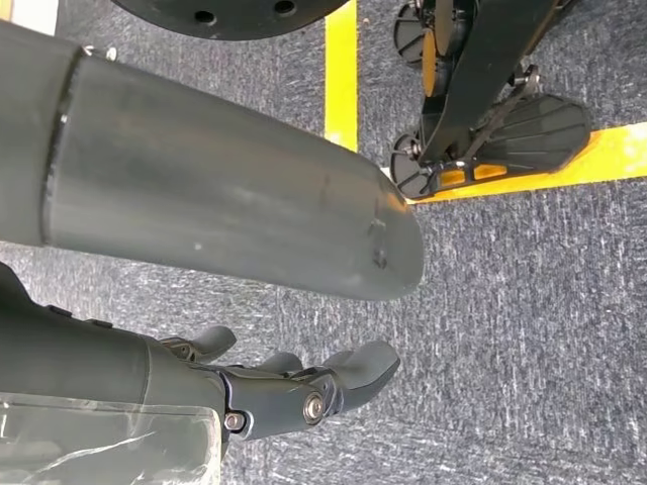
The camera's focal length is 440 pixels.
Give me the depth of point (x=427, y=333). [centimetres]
About 76.8 centimetres from the camera.
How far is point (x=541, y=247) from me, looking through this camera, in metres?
The camera is 0.691 metres from point (x=541, y=247).
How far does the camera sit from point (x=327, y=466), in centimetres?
83.4 centimetres, roughly.
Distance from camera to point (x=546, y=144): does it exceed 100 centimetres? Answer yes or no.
No
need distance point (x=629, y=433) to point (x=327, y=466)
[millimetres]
They're about 489 millimetres apart.
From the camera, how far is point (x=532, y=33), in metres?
Depth: 0.364 metres.
